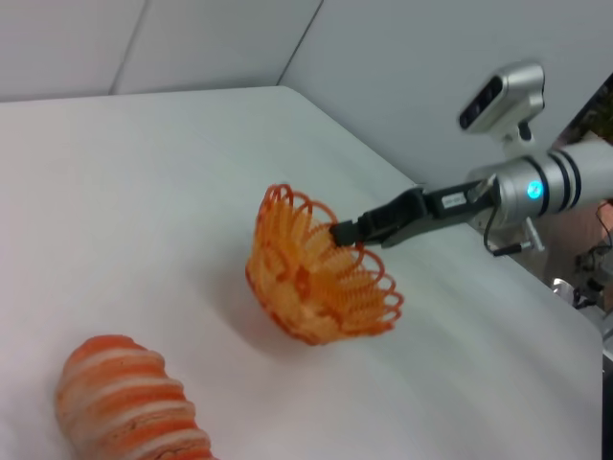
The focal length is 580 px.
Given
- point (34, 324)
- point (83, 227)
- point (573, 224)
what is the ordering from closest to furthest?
point (34, 324)
point (83, 227)
point (573, 224)

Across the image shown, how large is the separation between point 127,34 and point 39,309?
0.304 meters

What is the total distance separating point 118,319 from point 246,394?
9.8 cm

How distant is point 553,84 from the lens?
763 millimetres

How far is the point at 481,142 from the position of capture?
2.695ft

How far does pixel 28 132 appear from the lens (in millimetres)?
486

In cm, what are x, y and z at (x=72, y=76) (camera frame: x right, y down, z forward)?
(-20.7, -14.2, 53.5)

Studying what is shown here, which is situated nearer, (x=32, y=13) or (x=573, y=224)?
(x=32, y=13)

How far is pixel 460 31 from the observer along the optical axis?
0.787m

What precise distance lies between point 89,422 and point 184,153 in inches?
13.92

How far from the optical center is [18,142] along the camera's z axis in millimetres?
471

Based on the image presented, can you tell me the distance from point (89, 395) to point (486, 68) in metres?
0.685

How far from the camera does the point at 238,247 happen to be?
0.511 meters

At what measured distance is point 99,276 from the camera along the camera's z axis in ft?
1.331

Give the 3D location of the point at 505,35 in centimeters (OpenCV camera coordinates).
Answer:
(26.7, -25.6, 76.7)

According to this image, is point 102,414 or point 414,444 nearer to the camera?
point 102,414

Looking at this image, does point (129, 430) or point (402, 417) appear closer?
point (129, 430)

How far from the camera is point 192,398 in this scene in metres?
0.370

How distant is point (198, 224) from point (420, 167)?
457 millimetres

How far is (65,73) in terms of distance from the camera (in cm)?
52.5

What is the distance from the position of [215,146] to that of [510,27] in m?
0.423

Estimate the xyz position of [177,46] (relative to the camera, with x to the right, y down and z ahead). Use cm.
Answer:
(-13.2, -20.1, 63.4)

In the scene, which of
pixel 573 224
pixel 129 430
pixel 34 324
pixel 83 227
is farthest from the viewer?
pixel 573 224
